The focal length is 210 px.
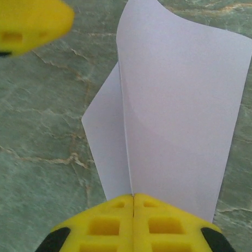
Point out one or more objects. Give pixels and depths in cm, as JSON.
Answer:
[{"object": "paper", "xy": [181, 99], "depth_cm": 14.3}]

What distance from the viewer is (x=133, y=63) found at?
0.554 feet

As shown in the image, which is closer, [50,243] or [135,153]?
[50,243]

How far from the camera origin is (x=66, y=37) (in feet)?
0.661

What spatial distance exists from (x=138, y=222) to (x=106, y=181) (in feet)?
0.202

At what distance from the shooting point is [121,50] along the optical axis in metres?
0.179

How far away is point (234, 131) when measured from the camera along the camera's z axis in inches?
4.99

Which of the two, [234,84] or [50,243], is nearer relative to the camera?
[50,243]

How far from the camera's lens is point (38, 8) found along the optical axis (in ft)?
0.350

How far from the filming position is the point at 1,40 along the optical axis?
0.341 feet

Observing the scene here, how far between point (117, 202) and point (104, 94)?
0.312 feet

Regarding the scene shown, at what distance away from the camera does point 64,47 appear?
195 mm

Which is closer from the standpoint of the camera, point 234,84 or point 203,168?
point 203,168

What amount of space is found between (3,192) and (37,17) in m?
0.104

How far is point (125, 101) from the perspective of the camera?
153 mm

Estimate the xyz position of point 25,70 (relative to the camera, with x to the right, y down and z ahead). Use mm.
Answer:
(-88, -49, 188)

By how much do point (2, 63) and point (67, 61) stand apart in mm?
66

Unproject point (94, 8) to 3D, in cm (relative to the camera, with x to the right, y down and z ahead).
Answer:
(-3.2, -12.1, 21.8)
